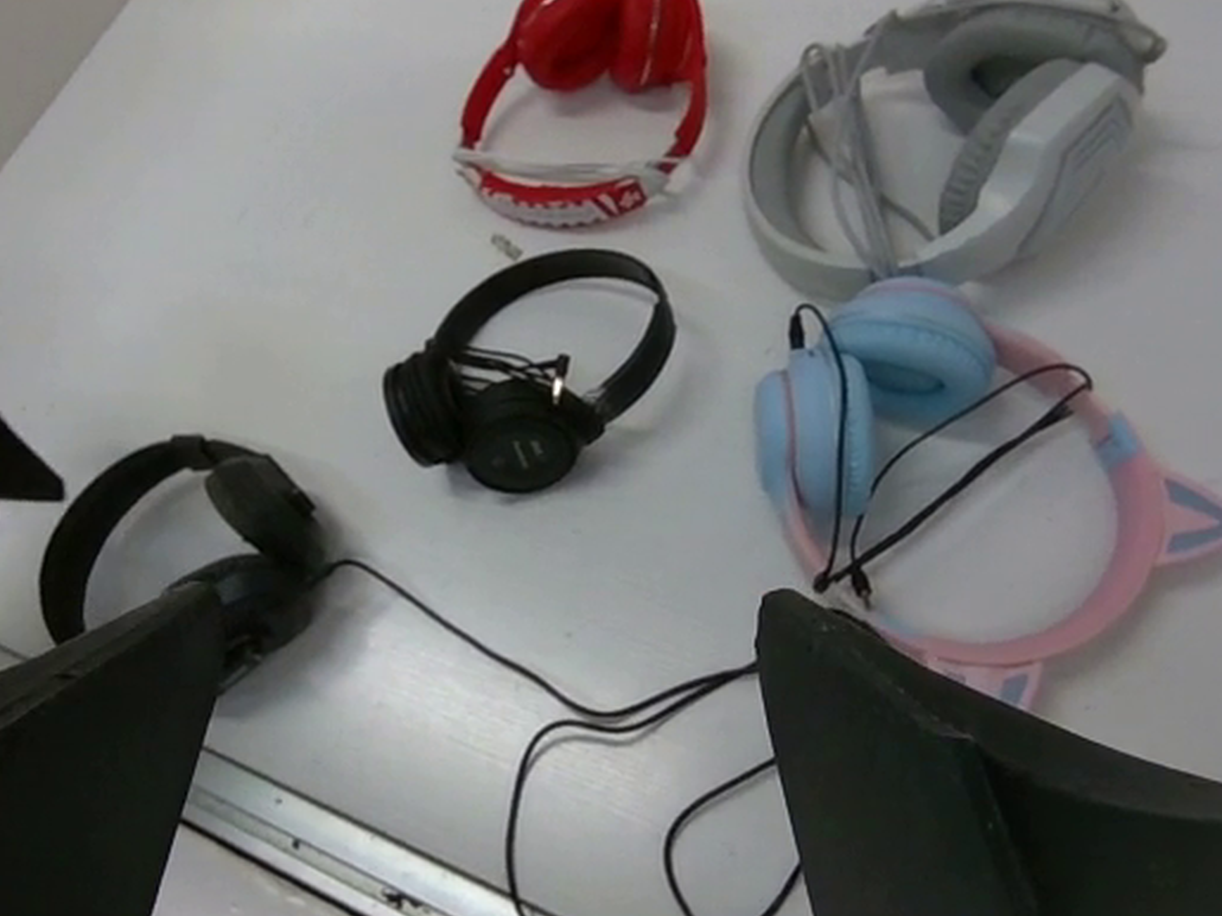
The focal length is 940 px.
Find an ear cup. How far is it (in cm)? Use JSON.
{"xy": [924, 352], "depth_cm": 46.3}
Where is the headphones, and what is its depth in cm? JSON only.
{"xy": [518, 430], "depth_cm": 52.6}
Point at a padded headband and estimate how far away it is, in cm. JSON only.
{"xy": [556, 269], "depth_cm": 61.6}
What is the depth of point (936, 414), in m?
0.49
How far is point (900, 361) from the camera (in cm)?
46.9
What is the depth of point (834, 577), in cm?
46.0
